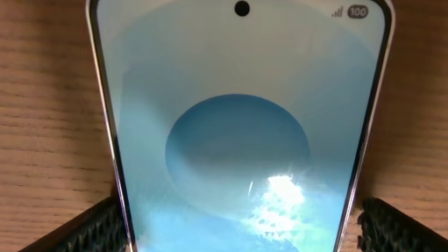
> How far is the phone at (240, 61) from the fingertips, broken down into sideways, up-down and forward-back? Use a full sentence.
Reaching the phone at (240, 61) means the fingers travel 0.1 centimeters to the left, 5.2 centimeters up and 0.2 centimeters back.
